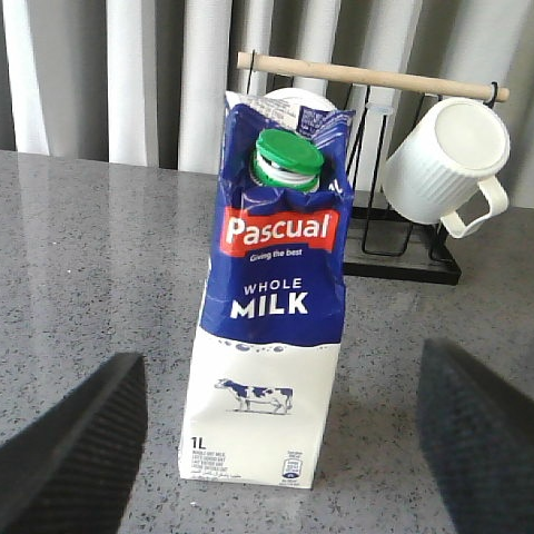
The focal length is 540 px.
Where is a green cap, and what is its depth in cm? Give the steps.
Pixel: (282, 147)
Edge pixels: (259, 136), (321, 166)
Size in the image = sqrt((321 - 259)**2 + (166 - 136)**2) = 69 px
True size ~ 2.9 cm
Distance from the camera = focal length * true size / size in the image = 540 * 2.9 / 69 = 22.7 cm
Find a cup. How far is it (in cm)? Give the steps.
Pixel: (450, 158)
Edge pixels: (415, 222), (499, 120)
Size in the image = sqrt((499 - 415)**2 + (222 - 120)**2) = 132 px
True size ~ 11.4 cm
Distance from the camera = focal length * true size / size in the image = 540 * 11.4 / 132 = 46.6 cm
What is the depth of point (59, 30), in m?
0.600
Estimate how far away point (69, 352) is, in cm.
37.9
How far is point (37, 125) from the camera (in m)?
0.638
